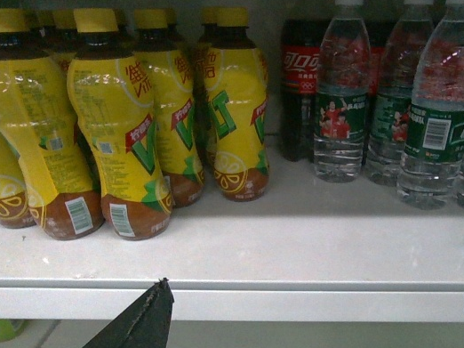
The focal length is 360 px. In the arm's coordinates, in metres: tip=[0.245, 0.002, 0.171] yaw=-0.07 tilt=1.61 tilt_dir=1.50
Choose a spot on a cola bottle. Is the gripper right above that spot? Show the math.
Cola bottle: pixel (299, 83)
Going straight down, the gripper lands: below the image
Error right in the image ≈ 0.013 m
Error up in the image ≈ 0.421 m
Image right, in the arm's axes = (cos(yaw), sin(yaw)) = (cos(-0.07), sin(-0.07)) = (0.998, -0.070)
Image up, in the arm's axes = (-sin(yaw), cos(yaw)) = (0.070, 0.998)
Move = error right · image right + error up · image up = 0.013 · (0.998, -0.070) + 0.421 · (0.070, 0.998) = (0.042, 0.419) m
Goal = tip + move = (0.245, 0.002) + (0.042, 0.419) = (0.287, 0.421) m
Distance to move = √(0.042² + 0.419²) = 0.421 m
Lined up (within 0.02 m)? 0.421 ≥ 0.02, so no
